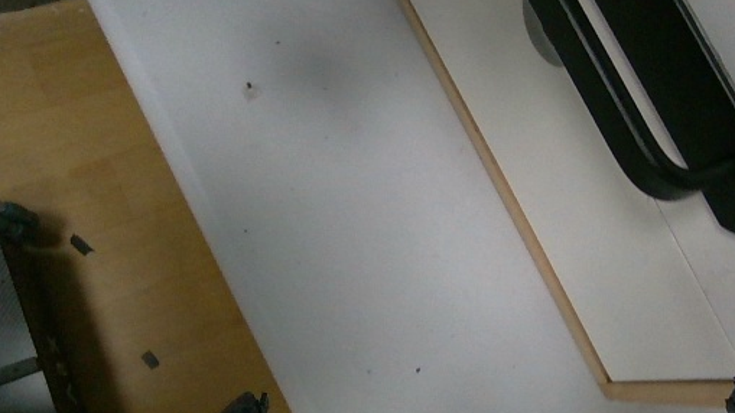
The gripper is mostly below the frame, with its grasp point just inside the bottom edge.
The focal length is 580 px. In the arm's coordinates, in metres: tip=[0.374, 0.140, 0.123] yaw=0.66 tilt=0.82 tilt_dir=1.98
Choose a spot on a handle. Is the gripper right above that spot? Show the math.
Handle: pixel (718, 137)
Where the gripper would land: (333, 411)
Offset right in the picture ~ 0.092 m
Offset up in the picture ~ 0.081 m
Picture right, in the arm's axes = (cos(yaw), sin(yaw)) = (cos(0.66), sin(0.66)) = (0.790, 0.613)
Picture up, in the arm's axes = (-sin(yaw), cos(yaw)) = (-0.613, 0.790)
Move = offset right * picture right + offset up * picture up = 0.092 * (0.790, 0.613) + 0.081 * (-0.613, 0.790) = (0.023, 0.120) m
New position = tip + move = (0.374, 0.140) + (0.023, 0.120) = (0.397, 0.260) m
Distance to move = sqrt(0.023**2 + 0.120**2) = 0.122 m
Lined up (within 0.02 m)? 0.122 >= 0.02, so no
